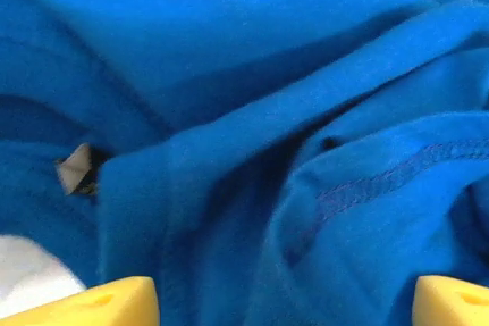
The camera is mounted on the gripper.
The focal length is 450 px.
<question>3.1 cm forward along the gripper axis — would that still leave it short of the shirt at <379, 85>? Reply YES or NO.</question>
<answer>YES</answer>
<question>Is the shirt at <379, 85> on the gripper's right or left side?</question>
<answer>right</answer>
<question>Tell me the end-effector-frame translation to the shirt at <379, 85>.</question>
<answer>2.6 cm to the right / 3.0 cm up / 4.7 cm forward</answer>
